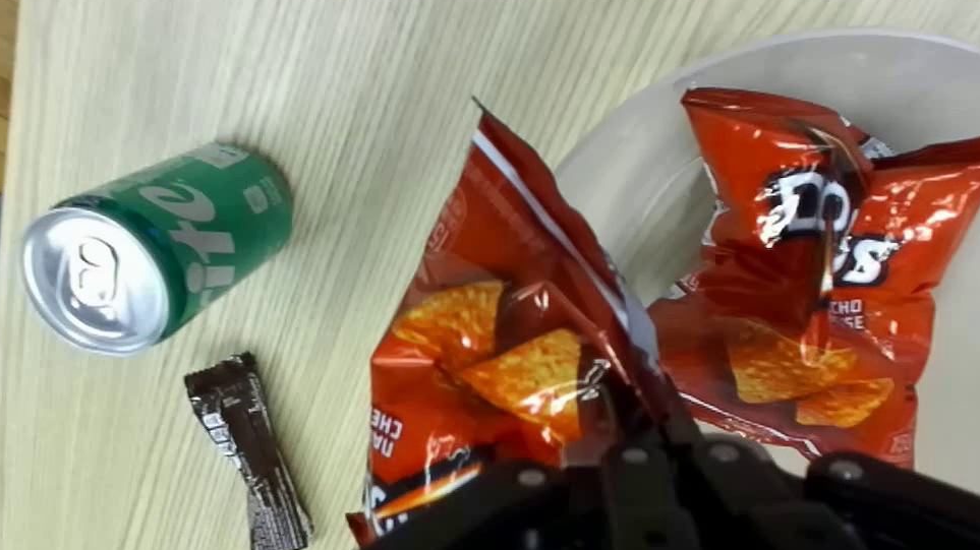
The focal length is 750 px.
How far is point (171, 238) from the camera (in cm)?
26.0
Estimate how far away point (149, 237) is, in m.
0.251
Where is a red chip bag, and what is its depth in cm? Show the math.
Pixel: (796, 322)
Endpoints: (801, 451), (852, 126)
Apparent span = sqrt((852 - 801)^2 + (451 - 126)^2) = 329 px
Actual span ≈ 11.9 cm
Depth = focal length * actual span / apparent span = 750 * 11.9 / 329 = 27.1 cm
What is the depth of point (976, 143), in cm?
24.7
